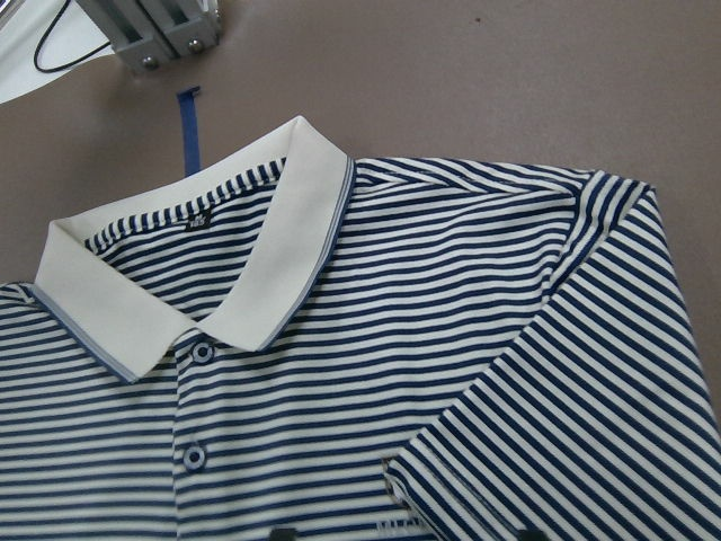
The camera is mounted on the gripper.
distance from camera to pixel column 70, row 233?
11.6 in.

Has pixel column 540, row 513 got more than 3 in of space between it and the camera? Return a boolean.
True

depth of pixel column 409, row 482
8.4 in.

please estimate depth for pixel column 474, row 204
10.2 in.

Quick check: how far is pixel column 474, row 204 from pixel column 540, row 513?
5.5 in.

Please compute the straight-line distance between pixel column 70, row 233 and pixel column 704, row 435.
12.6 in.

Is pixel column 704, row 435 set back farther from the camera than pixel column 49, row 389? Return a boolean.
False

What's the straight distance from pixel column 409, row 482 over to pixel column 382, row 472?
0.6 in.

